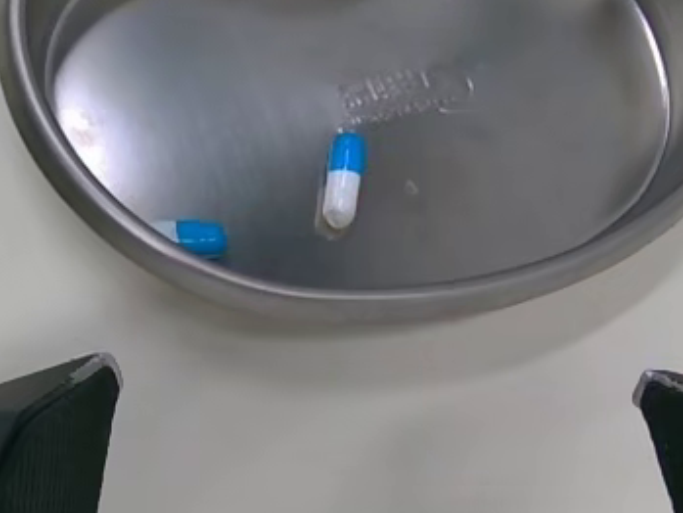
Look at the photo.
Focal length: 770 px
**In this picture, how far from the camera is the spot at pixel 216,271 (millimeters)? Roughly is fine. Answer in JSON.**
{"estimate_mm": 138}

**In this picture, how far from the camera is the spot at pixel 525,277 (millimeters)? Roughly is fine. Answer in JSON.**
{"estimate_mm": 149}

**In this picture, how far from the camera is the spot at pixel 496,298 (millimeters)? Roughly is fine. Answer in JSON.**
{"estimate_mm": 149}

**In this picture, how far from the camera is the spot at pixel 345,114 (millimeters)? Roughly is fine. Answer in JSON.**
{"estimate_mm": 183}

**In this picture, how far from the camera is the spot at pixel 523,124 (millimeters)? Roughly is fine. Answer in JSON.**
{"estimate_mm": 195}

**In this picture, how far from the camera is the spot at pixel 437,175 (millimeters)? Roughly is fine. Answer in JSON.**
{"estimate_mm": 183}

**Work out how far the spot at pixel 87,10 is from the camera's viewpoint. Report lengths in millimeters. Roughly is fine. Answer in JSON.**
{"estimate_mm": 176}

